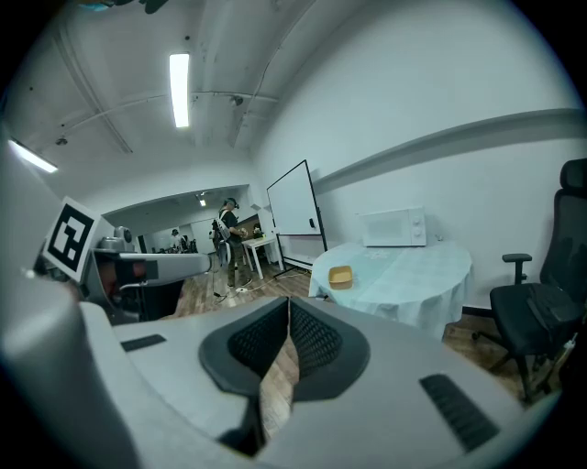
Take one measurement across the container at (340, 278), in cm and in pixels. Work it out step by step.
Actual size ≈ 12.2 cm
Edge pixels: (328, 278), (352, 278)
Size in pixels = 352 − 328 = 24 px
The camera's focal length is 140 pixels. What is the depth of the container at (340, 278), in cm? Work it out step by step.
Depth = focal length × actual size / size in pixels = 140 × 12.2 / 24 = 71.2 cm
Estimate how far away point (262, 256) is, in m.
3.862
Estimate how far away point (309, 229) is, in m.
1.713
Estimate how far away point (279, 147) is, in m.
2.074
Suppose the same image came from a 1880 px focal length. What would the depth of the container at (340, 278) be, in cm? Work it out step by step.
Depth = focal length × actual size / size in pixels = 1880 × 12.2 / 24 = 955.7 cm
